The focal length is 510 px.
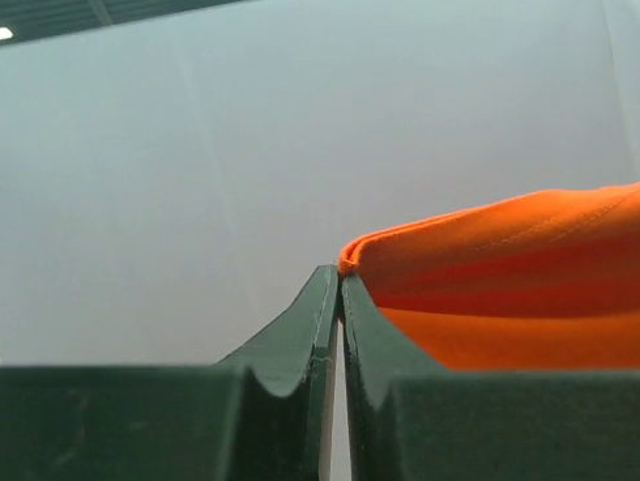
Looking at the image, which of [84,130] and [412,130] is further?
[412,130]

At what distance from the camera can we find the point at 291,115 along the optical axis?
872 mm

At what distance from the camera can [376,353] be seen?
0.281 feet

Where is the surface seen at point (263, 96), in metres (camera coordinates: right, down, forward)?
(-0.095, -0.244, 0.859)

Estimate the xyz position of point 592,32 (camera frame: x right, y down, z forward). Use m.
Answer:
(0.534, -0.408, 0.957)

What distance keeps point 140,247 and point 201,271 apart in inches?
4.17

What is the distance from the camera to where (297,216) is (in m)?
0.89

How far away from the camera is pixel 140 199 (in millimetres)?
845

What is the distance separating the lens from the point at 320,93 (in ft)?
2.87

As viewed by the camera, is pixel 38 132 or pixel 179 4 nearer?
pixel 38 132

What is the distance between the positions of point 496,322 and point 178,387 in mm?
175

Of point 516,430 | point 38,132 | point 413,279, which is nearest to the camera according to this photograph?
point 516,430

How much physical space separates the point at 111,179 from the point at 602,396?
0.89 meters

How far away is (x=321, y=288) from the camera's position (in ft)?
0.41

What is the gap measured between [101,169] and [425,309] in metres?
0.77

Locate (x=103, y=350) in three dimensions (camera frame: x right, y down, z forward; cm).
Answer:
(-35.2, 17.9, 85.6)

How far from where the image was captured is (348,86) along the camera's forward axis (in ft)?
2.90

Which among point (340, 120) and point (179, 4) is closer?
point (340, 120)

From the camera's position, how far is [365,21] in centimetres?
87.6

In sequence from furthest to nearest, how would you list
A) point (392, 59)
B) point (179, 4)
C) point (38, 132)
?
point (179, 4) → point (392, 59) → point (38, 132)

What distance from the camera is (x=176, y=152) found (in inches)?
33.33

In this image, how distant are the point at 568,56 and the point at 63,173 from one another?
3.077 feet

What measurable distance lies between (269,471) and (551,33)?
3.583 ft
